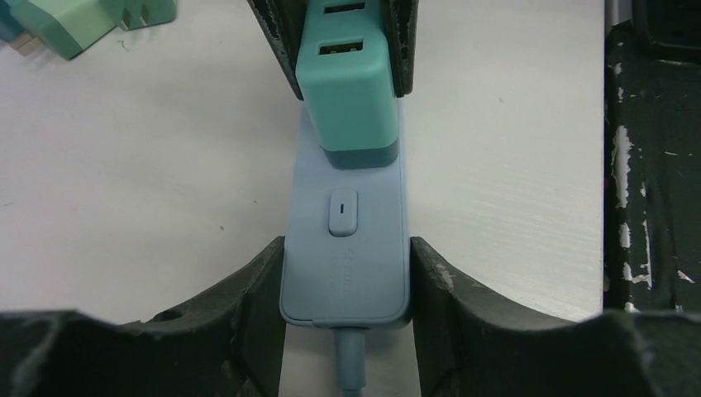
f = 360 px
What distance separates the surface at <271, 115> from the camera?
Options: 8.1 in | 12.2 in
8.1 in
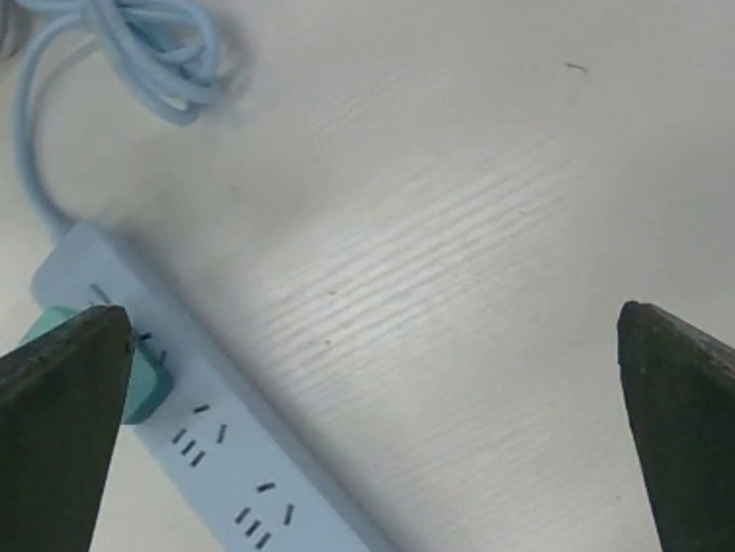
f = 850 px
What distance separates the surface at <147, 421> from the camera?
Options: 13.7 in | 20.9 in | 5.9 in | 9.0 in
13.7 in
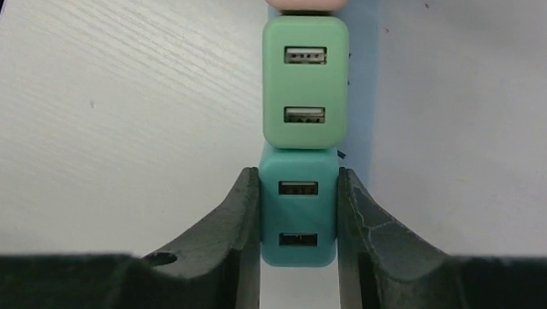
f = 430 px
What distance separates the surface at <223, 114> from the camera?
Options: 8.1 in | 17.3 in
8.1 in
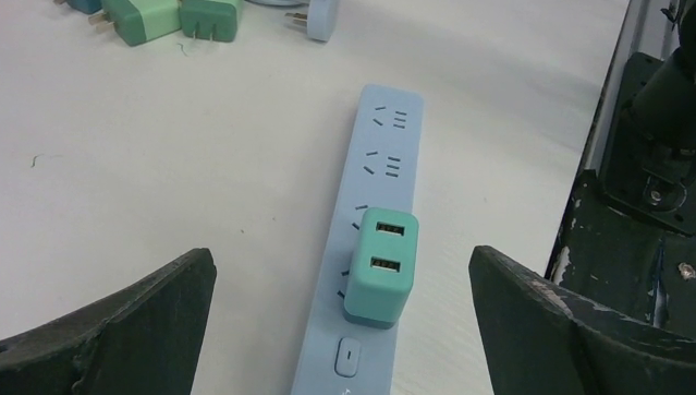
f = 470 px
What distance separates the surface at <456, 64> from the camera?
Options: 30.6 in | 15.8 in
15.8 in
